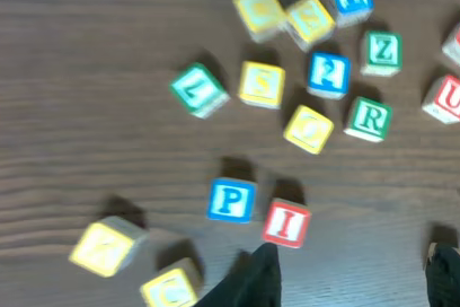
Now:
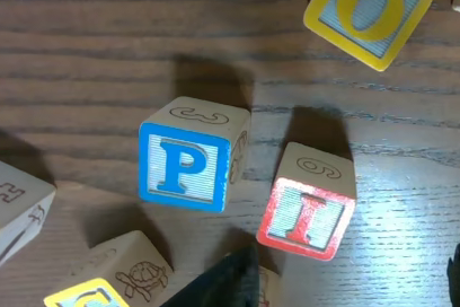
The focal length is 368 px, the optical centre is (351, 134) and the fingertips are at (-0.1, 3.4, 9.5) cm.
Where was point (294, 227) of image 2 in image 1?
[281, 230]
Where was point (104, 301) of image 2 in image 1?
[175, 286]
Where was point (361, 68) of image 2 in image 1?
[306, 159]
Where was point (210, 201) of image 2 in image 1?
[242, 217]
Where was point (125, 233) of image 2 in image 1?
[179, 260]
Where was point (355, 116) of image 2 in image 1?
[307, 183]
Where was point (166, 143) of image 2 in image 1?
[225, 189]
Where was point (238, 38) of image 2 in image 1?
[252, 149]
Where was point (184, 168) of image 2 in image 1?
[232, 201]
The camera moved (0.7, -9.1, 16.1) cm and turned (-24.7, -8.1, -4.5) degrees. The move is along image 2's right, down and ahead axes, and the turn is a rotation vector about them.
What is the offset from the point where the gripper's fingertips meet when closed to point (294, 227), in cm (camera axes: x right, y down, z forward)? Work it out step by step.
In image 1: (281, 230)
Lens distortion: small
Corrected for the turn = (281, 230) rotated by (24.7, 8.1, 4.5) degrees = (334, 65)
Shift in y = 65 - 227 = -162 px
Pixels from centre = 65 - 134 = -69 px
Depth = (focal length · move down - pixels from centre · move ahead) / shift = (368 · (-9.1) - (-69) · 16.1) / (-162) = (-3348.8 - (-1110.9)) / (-162) = -2237.9 / (-162) = 13.8 cm
Right of the camera = (x - centre x) · depth / focal length = (294 - 351) · 13.8 / 368 = -2.1 cm
Down from the camera = (y - centre y) · depth / focal length = (227 - 134) · 13.8 / 368 = 3.5 cm
Offset = (right, down, depth) - fingertips = (-2.1, 3.5, 13.8) - (-0.1, 3.4, 9.5) = (-2.0, 0.1, 4.3) cm
Between the fingers? no
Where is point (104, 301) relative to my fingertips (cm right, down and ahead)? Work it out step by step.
In image 1: (175, 286)
Lens distortion: small
Corrected for the turn = (175, 286) rotated by (24.7, 8.1, 4.5) degrees = (241, 106)
Shift in y = 106 - 301 = -195 px
Pixels from centre = 106 - 134 = -28 px
Depth = (focal length · move down - pixels from centre · move ahead) / shift = (368 · (-9.1) - (-28) · 16.1) / (-195) = (-3348.8 - (-450.8)) / (-195) = -2898 / (-195) = 14.9 cm
Right of the camera ≈ -10.1 cm
Down from the camera ≈ 6.9 cm
Offset = (right, down, depth) - fingertips = (-10.1, 6.9, 14.9) - (-0.1, 3.4, 9.5) = (-10.0, 3.5, 5.4) cm
Between the fingers? no
